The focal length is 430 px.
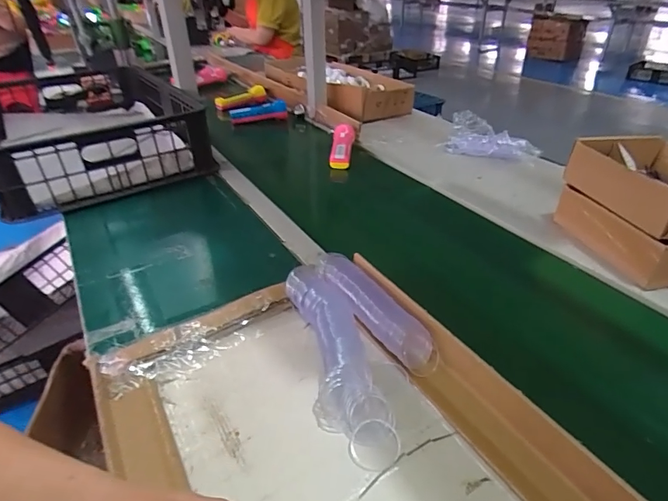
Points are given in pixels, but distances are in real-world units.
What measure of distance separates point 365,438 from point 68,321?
140.6 centimetres

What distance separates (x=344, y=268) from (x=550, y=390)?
28.4 cm

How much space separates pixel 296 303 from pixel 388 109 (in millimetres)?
872

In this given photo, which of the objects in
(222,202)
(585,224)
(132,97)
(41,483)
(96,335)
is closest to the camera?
(41,483)

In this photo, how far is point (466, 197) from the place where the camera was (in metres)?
0.853

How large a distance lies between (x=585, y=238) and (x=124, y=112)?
128.7 centimetres

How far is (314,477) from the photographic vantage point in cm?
39.3

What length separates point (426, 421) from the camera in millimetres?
426

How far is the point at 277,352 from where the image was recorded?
51.3cm

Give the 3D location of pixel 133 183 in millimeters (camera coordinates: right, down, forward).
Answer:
(-398, -133, 874)

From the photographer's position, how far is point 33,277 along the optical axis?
1.161 meters

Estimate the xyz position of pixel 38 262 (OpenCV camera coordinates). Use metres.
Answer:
(-0.774, 0.032, 1.159)

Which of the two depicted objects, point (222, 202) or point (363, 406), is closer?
point (363, 406)

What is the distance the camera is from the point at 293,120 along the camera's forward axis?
51.84 inches

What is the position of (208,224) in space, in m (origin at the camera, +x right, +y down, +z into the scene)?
(-0.221, -0.045, 0.770)

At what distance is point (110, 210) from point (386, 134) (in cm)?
69.3

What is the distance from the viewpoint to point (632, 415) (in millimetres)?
439

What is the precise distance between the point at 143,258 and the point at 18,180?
283 mm

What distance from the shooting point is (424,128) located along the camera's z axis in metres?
1.185

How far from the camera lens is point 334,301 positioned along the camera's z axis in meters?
0.542

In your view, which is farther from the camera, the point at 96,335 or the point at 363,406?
the point at 96,335

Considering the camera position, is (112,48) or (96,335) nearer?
(96,335)

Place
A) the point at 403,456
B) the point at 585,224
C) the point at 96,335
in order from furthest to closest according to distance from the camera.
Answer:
the point at 585,224
the point at 96,335
the point at 403,456
